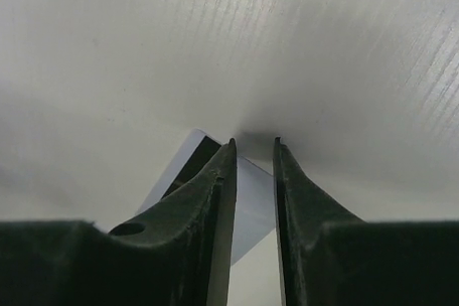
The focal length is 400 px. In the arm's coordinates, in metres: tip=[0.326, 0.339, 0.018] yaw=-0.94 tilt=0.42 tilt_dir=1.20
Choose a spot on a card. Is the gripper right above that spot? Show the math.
Card: at (252, 204)
Going straight down, the gripper lands at: (256, 147)
Gap right in the picture ≈ -0.003 m
Gap up in the picture ≈ -0.031 m
Picture right, in the arm's axes = (cos(yaw), sin(yaw)) = (cos(-0.94), sin(-0.94)) = (0.590, -0.808)
Picture up, in the arm's axes = (-sin(yaw), cos(yaw)) = (0.808, 0.590)
Move = gap right × picture right + gap up × picture up = -0.003 × (0.590, -0.808) + (-0.031) × (0.808, 0.590) = (-0.027, -0.016) m
New position = tip + move = (0.326, 0.339) + (-0.027, -0.016) = (0.299, 0.323) m
Length of the move = √((-0.027)² + (-0.016)²) = 0.031 m
Lined up (within 0.02 m)? 0.031 ≥ 0.02, so no
